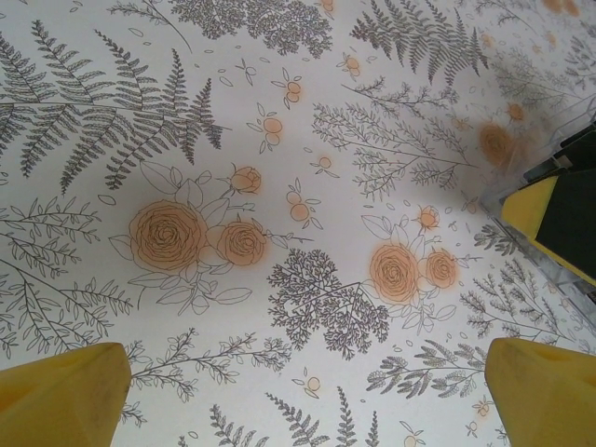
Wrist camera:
Estimate the camera's range to the spot at (484, 281).
1: 27.7 cm
2: 14.4 cm
1
Please tell me the depth of the spot at (95, 219) as seen from the camera.
1: 10.9 cm
2: 18.6 cm
2
Need depth of the spot at (482, 257) from the camera.
1: 28.4 cm
2: 15.8 cm
1
what is distance of the spot at (154, 413) to the camera
1: 17.3 cm
2: 8.0 cm
3: 81.1 cm
4: 37.5 cm
1
How far is the spot at (482, 257) away from the spot at (154, 413)?
1: 24.9 cm
2: 35.5 cm
3: 50.7 cm
1
How far away does the spot at (287, 327) sit from the point where this was shot?
1: 177.9 cm
2: 87.2 cm
3: 21.0 cm
4: 42.7 cm
3
How far off is the spot at (114, 224) from whoever took this picture?
1: 18.8 cm
2: 7.1 cm
3: 11.6 cm
1
